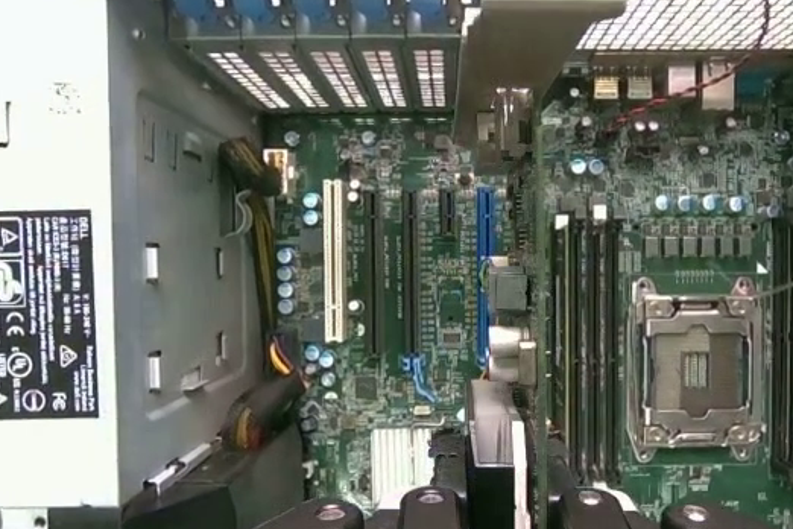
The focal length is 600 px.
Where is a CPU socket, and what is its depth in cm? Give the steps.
Location: (696, 344)
Edge pixels: (695, 295), (695, 446)
Apparent size = 446 − 295 = 151 px
Real size ≈ 8.3 cm
Distance = focal length × real size ÷ apparent size = 600 × 8.3 ÷ 151 = 33.0 cm
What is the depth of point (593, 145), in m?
0.329
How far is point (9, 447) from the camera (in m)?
0.184
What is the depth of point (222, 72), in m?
0.254
